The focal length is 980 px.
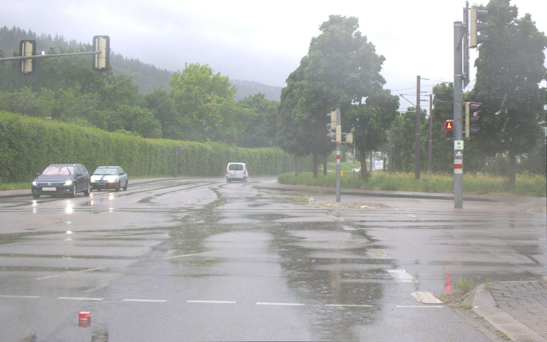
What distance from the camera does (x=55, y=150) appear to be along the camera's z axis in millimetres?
59097

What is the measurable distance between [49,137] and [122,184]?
25.2ft

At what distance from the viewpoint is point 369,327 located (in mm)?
8725

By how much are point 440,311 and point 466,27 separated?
23.1 meters

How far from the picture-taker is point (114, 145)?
7945 cm

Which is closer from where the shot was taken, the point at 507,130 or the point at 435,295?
the point at 435,295

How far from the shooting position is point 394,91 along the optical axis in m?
55.2

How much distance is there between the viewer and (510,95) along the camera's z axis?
147 feet

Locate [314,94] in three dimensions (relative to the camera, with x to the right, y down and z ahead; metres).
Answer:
(2.32, -3.95, 52.86)

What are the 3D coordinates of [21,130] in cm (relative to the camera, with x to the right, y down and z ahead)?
(-1367, -202, 5336)

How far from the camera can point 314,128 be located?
54.5m

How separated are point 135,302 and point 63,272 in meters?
2.75

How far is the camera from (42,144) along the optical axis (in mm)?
56008

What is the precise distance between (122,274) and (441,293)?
4220 mm

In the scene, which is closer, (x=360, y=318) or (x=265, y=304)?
(x=360, y=318)

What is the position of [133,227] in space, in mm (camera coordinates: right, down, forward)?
(-2988, 1288, 21169)

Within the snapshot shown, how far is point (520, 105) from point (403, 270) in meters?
33.1

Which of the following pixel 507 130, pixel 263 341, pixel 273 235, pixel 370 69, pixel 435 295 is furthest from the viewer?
pixel 370 69

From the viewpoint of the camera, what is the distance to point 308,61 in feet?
211

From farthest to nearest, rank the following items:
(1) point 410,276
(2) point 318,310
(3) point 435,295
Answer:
(1) point 410,276 > (3) point 435,295 > (2) point 318,310

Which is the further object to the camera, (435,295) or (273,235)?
(273,235)

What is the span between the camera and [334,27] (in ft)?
180

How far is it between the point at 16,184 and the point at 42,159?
8111 millimetres
